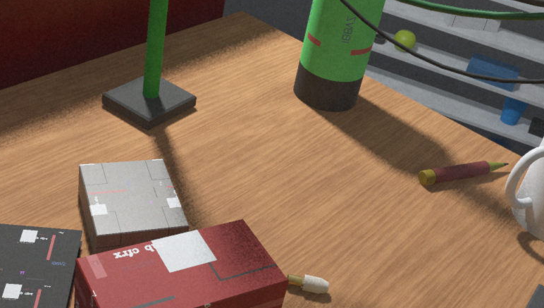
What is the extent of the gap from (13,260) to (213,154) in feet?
0.763

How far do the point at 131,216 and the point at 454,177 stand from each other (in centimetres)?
34.1

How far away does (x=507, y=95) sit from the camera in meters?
2.355

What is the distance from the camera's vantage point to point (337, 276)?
589 mm

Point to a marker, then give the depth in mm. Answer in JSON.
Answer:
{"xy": [458, 172], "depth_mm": 727}

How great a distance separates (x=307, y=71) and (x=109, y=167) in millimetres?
278

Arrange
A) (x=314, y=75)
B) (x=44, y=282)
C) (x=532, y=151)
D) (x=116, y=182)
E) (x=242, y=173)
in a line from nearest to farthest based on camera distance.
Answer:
1. (x=44, y=282)
2. (x=116, y=182)
3. (x=532, y=151)
4. (x=242, y=173)
5. (x=314, y=75)

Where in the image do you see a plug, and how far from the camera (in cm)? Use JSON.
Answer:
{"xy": [308, 283], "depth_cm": 56.1}

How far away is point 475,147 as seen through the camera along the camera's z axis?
0.799 m

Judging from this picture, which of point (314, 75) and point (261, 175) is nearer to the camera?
point (261, 175)

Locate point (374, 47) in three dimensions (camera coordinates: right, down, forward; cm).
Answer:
(35.4, -36.8, 244.9)

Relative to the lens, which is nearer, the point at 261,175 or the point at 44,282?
the point at 44,282

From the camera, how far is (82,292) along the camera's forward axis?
1.491ft

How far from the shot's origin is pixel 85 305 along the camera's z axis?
0.454 metres

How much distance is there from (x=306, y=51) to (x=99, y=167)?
0.948 feet

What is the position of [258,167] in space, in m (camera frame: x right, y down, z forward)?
(-0.013, 0.013, 0.694)

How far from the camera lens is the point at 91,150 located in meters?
0.668

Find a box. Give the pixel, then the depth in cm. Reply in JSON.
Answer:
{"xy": [129, 204], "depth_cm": 57.2}

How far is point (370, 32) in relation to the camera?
0.760 meters

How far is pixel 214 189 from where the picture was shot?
654 millimetres
